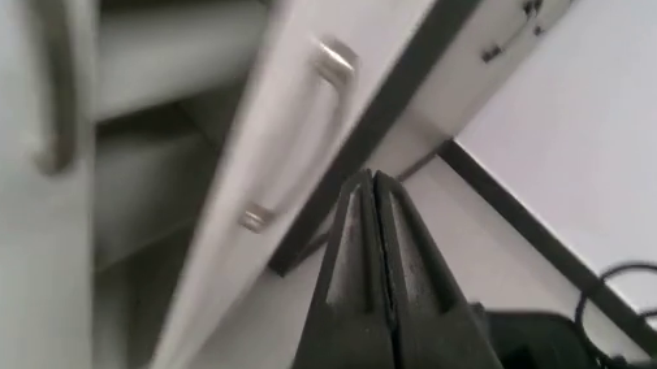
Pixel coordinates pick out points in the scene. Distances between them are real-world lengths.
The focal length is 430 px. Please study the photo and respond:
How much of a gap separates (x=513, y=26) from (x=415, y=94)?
8.30 inches

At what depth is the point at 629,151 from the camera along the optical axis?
32.68 inches

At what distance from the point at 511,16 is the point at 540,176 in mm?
528

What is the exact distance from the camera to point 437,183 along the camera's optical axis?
100.5 cm

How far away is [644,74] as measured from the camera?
2.515ft

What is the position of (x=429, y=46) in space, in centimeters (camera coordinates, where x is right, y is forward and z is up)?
(9.7, 40.7, 13.2)

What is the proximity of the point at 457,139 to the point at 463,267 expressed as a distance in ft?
1.033

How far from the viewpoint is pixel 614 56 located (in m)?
0.781

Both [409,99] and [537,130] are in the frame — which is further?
[537,130]

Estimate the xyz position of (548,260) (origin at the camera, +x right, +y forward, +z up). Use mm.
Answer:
(543, 1025, -188)

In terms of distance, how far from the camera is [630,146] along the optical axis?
826 millimetres

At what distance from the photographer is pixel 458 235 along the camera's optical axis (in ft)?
3.091

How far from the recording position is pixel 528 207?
99.5 centimetres

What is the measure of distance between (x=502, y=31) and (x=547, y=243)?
0.641 m

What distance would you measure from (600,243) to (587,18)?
0.486m

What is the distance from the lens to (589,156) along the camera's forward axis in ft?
2.871

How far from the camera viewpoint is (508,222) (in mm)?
1042

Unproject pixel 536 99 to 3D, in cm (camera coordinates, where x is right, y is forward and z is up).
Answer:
(43.9, 88.9, 18.0)

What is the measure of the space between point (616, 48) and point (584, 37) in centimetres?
5.8

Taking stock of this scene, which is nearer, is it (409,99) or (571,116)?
(409,99)
